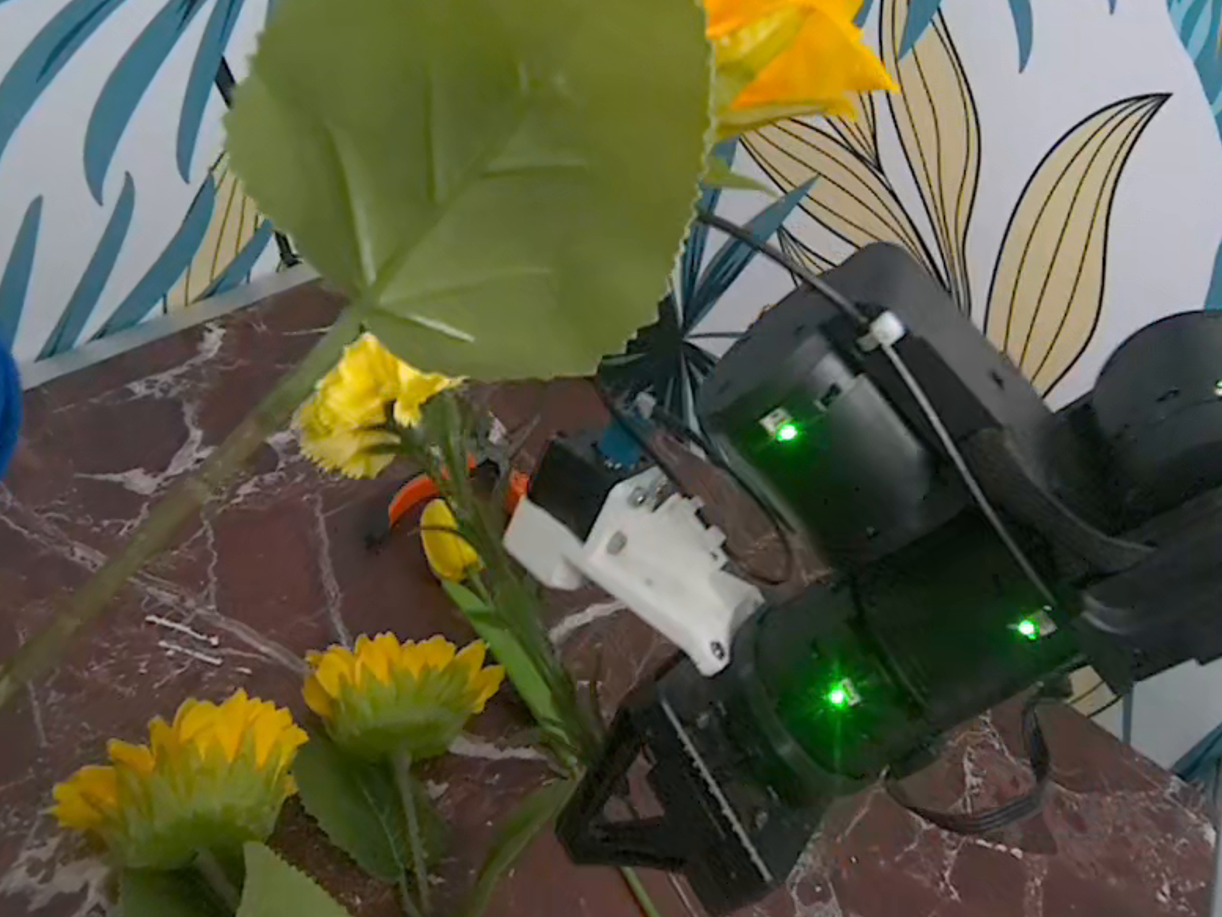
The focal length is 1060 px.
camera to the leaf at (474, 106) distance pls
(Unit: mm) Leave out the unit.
150
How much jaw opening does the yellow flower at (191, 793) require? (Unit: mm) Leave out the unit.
55
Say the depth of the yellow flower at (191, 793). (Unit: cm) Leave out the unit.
41.0
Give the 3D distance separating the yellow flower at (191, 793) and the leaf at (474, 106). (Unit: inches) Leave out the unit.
14.0
